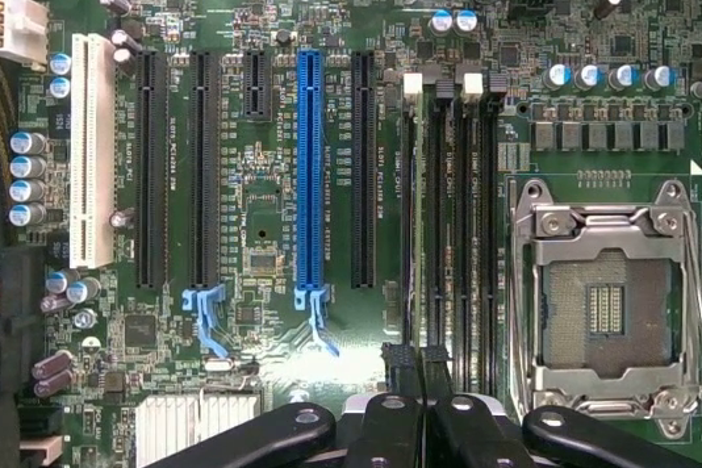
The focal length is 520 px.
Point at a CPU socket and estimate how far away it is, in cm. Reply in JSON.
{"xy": [609, 330], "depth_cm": 20.4}
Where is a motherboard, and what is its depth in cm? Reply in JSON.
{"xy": [346, 155], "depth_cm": 20.6}
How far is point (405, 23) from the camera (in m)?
0.21
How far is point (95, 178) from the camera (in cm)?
19.1
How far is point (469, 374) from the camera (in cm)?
20.3
